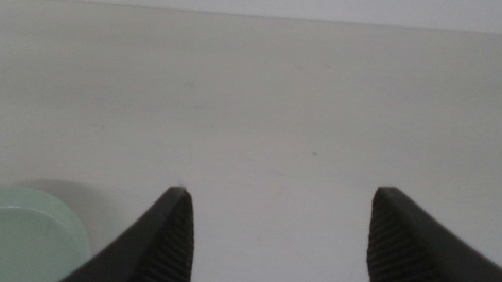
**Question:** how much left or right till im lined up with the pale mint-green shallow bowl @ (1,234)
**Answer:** left: 233 mm

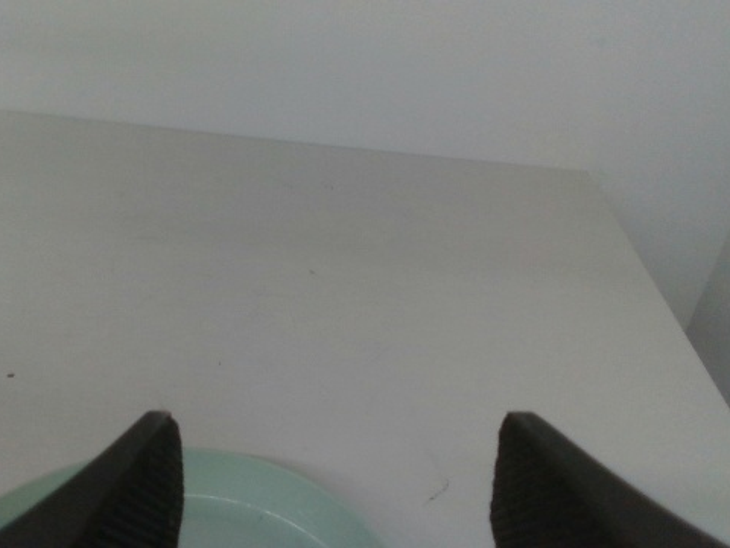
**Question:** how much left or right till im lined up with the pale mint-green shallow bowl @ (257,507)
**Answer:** left: 27 mm

